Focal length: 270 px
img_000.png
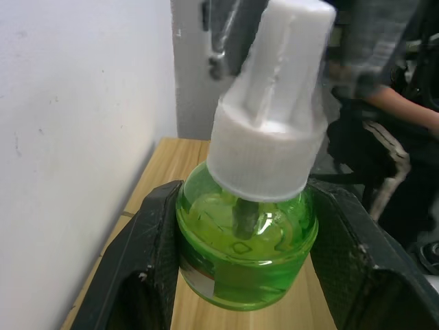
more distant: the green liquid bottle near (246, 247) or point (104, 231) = point (104, 231)
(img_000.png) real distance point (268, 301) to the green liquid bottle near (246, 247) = 2.2cm
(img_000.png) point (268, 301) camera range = 7.7cm
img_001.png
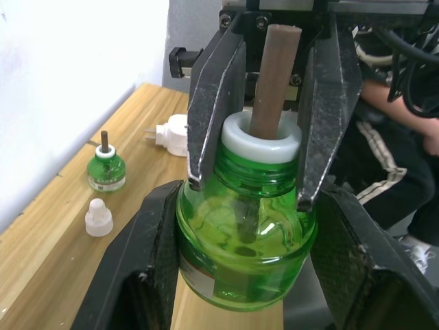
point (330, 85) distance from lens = 7.3cm
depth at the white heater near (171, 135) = 35.5cm
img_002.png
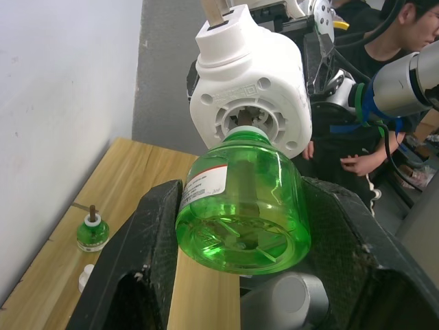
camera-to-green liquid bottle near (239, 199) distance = 7.6cm
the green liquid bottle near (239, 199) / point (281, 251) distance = 2.5cm
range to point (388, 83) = 27.7cm
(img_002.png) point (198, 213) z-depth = 7.8cm
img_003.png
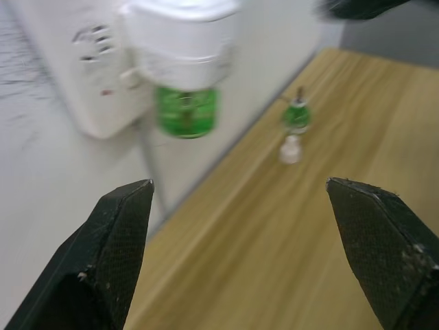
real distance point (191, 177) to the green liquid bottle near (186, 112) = 20.9cm
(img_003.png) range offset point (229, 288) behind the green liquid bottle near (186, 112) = 12.6cm
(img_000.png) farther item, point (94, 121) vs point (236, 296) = point (94, 121)
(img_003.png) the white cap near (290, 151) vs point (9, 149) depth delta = 25.5cm
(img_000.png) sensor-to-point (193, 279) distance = 7.6cm
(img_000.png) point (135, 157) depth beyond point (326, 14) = 39.7cm
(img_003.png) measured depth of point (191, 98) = 17.7cm
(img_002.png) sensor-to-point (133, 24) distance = 59.0cm
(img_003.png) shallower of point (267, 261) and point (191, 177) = point (267, 261)
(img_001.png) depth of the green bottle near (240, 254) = 7.1cm
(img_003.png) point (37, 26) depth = 14.0cm
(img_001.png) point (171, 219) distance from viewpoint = 7.5cm
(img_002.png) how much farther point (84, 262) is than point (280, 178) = 28.4cm
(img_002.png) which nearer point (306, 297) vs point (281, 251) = point (281, 251)
